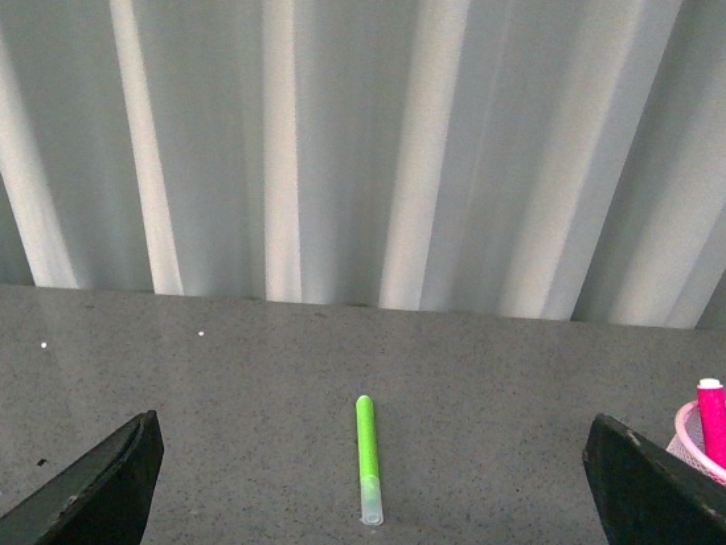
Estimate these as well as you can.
[request] Where is the pink pen left-right relative to the gripper fingers, and how far in millimetres? Reply in plain English.
[reply] 266 millimeters to the right or so.
